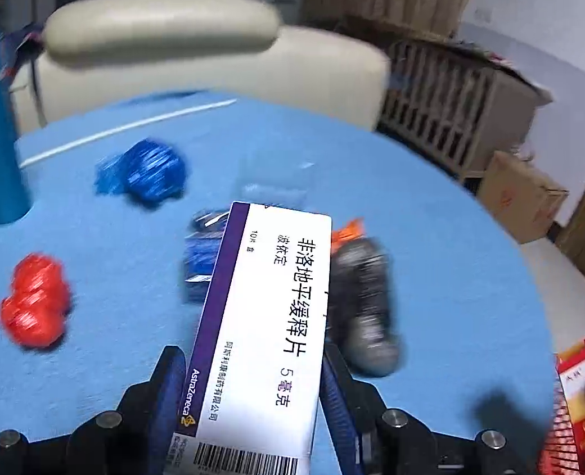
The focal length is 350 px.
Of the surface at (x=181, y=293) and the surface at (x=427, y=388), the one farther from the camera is the surface at (x=181, y=293).
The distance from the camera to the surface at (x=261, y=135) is 60 cm.
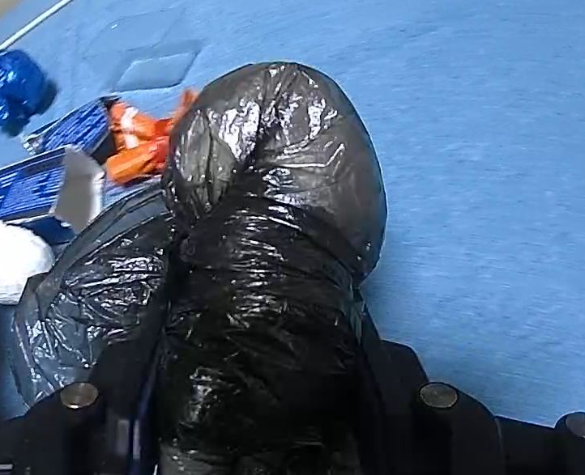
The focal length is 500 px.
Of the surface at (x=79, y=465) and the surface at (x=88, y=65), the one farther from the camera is the surface at (x=88, y=65).
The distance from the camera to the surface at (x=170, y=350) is 9 cm.
